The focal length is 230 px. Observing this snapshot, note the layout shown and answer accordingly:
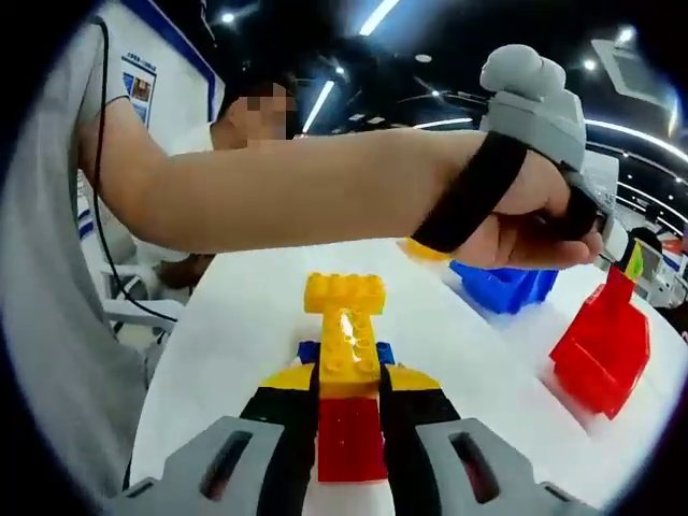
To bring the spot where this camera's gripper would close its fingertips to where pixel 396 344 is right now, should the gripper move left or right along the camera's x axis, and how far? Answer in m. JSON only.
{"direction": "right", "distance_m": 0.034}

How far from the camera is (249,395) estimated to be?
0.446 feet

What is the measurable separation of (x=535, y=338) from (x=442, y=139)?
0.268m

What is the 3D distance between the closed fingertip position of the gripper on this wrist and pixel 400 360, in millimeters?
75

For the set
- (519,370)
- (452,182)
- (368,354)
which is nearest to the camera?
(452,182)

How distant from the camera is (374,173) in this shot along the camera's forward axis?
0.312ft

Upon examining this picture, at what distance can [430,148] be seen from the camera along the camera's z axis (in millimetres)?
88

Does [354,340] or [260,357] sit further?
[260,357]

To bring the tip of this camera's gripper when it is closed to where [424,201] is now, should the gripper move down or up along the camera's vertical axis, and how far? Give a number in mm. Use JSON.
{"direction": "up", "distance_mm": 82}

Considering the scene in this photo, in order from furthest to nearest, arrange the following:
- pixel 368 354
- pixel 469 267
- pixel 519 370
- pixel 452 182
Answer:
1. pixel 469 267
2. pixel 519 370
3. pixel 368 354
4. pixel 452 182

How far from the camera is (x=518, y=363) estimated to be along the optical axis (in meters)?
0.166

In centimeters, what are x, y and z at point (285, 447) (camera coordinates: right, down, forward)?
(-1.8, 5.4, 4.6)

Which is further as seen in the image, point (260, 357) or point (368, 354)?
point (260, 357)

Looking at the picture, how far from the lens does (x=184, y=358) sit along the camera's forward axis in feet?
0.495

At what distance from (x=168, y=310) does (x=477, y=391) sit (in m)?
0.442

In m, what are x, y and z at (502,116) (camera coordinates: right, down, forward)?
(0.083, -0.078, 0.084)

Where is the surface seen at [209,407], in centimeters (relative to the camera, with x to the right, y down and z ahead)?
(-10.2, 10.9, 11.6)

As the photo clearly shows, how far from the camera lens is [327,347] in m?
0.116

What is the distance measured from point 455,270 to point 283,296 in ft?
0.800

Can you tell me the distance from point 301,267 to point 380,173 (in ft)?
0.881

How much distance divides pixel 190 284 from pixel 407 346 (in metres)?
0.519

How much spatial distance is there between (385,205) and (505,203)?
5.9 cm

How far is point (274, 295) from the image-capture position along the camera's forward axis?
0.266m

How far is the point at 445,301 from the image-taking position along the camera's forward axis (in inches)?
10.94

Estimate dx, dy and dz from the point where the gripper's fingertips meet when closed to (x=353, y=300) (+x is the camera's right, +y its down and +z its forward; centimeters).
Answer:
(-0.8, -2.5, 4.0)

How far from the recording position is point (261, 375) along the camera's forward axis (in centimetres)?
15.6
